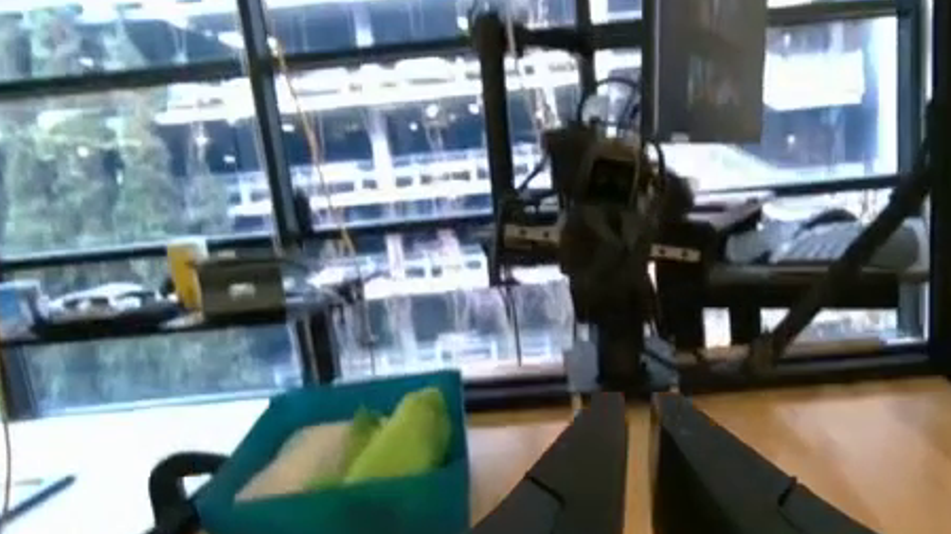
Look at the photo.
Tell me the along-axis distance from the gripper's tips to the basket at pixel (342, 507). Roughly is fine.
Approximately 30 centimetres.
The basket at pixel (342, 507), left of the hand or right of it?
Pretty sure it's left.
